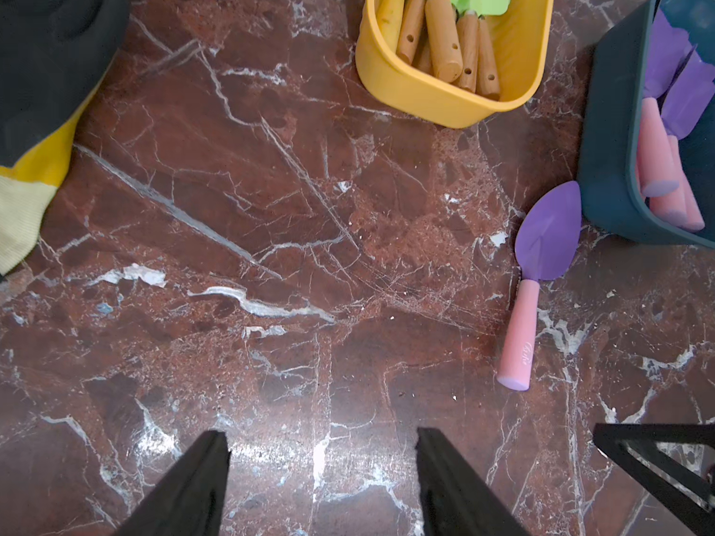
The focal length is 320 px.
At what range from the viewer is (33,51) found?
0.184 meters

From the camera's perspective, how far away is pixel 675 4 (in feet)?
1.271

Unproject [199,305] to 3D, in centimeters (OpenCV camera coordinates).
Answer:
(-13.0, 2.9, 24.9)

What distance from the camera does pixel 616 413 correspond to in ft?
1.293

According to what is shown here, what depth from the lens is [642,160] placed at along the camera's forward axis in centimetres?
35.2

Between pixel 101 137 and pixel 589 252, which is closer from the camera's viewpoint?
pixel 101 137

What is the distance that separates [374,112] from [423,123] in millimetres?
52

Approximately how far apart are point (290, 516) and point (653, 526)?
1.366 ft

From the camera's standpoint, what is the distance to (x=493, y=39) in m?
0.350

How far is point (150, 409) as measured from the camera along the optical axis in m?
0.233

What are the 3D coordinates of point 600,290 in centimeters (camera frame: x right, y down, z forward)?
(27.0, 2.3, 39.7)

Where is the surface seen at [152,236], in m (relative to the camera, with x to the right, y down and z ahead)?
(-0.165, -0.024, 0.239)

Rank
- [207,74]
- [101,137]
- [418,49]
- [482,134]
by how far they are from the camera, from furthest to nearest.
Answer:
[482,134] > [418,49] > [207,74] > [101,137]

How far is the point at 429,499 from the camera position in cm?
8.6

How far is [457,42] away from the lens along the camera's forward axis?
27.5cm

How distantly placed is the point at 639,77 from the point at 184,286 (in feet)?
1.502

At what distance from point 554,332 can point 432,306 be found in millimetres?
148

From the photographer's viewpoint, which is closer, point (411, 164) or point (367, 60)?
point (367, 60)

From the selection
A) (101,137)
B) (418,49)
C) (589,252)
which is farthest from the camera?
(589,252)

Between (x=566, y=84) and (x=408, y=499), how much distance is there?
452 millimetres

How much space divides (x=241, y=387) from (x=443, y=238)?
0.751 feet

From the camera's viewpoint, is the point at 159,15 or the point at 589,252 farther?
the point at 589,252

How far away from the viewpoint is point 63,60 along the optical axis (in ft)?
0.625
